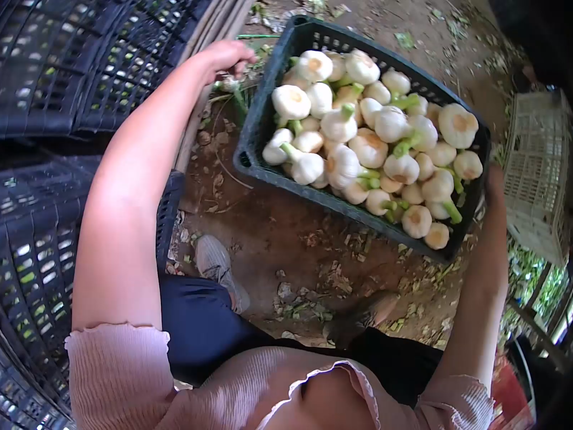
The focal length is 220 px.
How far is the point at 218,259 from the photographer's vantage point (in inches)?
21.54

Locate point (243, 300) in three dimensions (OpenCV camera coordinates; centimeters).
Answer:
(-11.8, 23.9, 58.3)

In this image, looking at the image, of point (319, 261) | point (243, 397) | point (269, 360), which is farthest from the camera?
point (319, 261)

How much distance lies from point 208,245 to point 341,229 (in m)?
0.347

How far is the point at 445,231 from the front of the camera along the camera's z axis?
325 mm

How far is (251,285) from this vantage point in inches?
24.01

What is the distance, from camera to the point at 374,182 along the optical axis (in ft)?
1.050

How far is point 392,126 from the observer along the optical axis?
0.285 metres

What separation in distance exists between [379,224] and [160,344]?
31.7cm

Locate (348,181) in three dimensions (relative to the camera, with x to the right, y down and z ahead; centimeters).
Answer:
(9.1, -4.9, 31.3)

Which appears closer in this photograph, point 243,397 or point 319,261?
point 243,397

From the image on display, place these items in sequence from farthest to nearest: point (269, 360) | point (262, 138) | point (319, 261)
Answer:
1. point (319, 261)
2. point (262, 138)
3. point (269, 360)

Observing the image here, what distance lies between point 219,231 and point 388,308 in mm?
540

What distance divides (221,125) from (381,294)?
0.654 m

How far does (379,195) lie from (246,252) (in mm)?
373

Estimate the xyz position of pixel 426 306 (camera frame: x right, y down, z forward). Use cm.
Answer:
(49.3, 30.5, 60.8)

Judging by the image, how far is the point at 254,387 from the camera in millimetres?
166

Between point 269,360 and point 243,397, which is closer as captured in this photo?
point 243,397

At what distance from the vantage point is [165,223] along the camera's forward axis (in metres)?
0.449

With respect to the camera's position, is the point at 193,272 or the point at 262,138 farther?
the point at 193,272

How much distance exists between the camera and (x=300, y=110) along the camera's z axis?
0.305 metres

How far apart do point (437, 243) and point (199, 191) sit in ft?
1.737

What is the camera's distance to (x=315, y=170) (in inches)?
12.25
